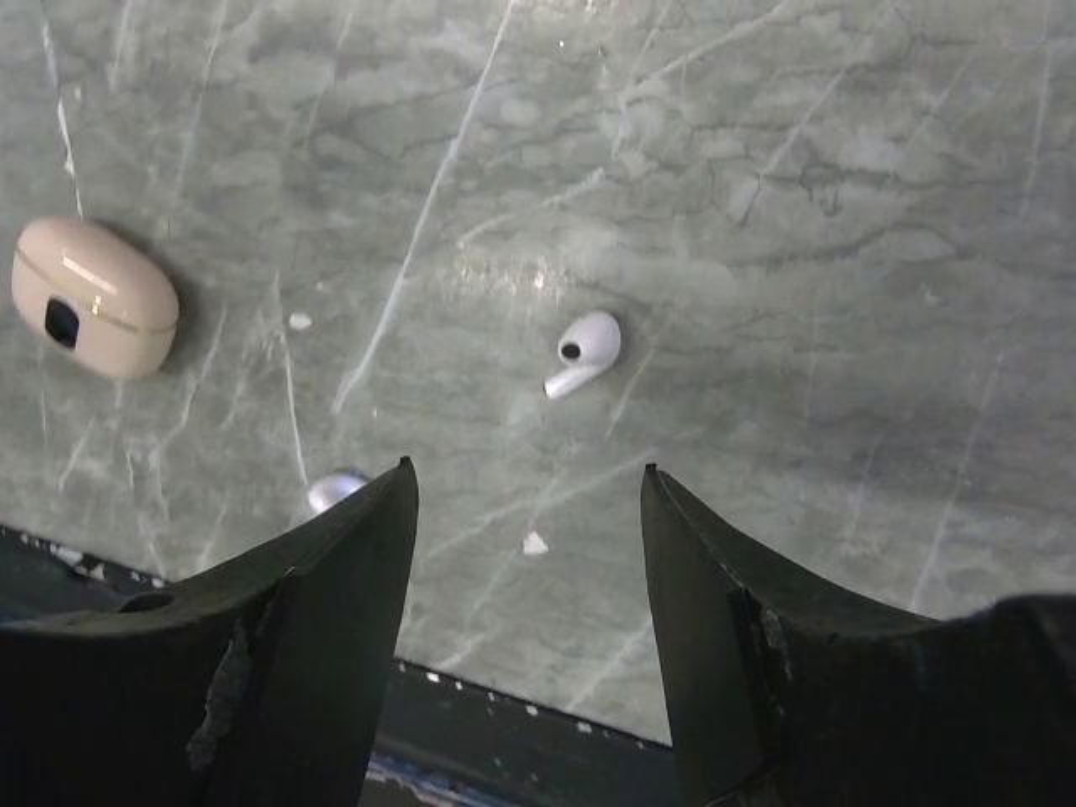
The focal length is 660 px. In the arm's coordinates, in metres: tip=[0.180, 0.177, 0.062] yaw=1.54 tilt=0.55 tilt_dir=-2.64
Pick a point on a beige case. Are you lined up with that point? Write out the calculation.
Beige case: pixel (88, 290)
Spot straight below the gripper: (588, 393)
Error right in the picture ≈ -0.154 m
Error up in the picture ≈ 0.027 m
Picture right, in the arm's axes = (cos(yaw), sin(yaw)) = (cos(1.54), sin(1.54)) = (0.031, 1.000)
Picture up, in the arm's axes = (-sin(yaw), cos(yaw)) = (-1.000, 0.031)
Move = error right × picture right + error up × picture up = -0.154 × (0.031, 1.000) + 0.027 × (-1.000, 0.031) = (-0.032, -0.153) m
Goal = tip + move = (0.180, 0.177) + (-0.032, -0.153) = (0.148, 0.024) m
Distance to move = √((-0.032)² + (-0.153)²) = 0.156 m
Lined up (within 0.02 m)? 0.156 ≥ 0.02, so no
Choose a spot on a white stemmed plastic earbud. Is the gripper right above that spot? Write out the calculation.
White stemmed plastic earbud: pixel (589, 348)
Spot straight below the gripper: (588, 393)
Error right in the picture ≈ 0.004 m
Error up in the picture ≈ 0.019 m
Picture right, in the arm's axes = (cos(yaw), sin(yaw)) = (cos(1.54), sin(1.54)) = (0.031, 1.000)
Picture up, in the arm's axes = (-sin(yaw), cos(yaw)) = (-1.000, 0.031)
Move = error right × picture right + error up × picture up = 0.004 × (0.031, 1.000) + 0.019 × (-1.000, 0.031) = (-0.019, 0.005) m
Goal = tip + move = (0.180, 0.177) + (-0.019, 0.005) = (0.161, 0.182) m
Distance to move = √((-0.019)² + 0.005²) = 0.01965 m
Lined up (within 0.02 m)? 0.01965 < 0.02, so yes
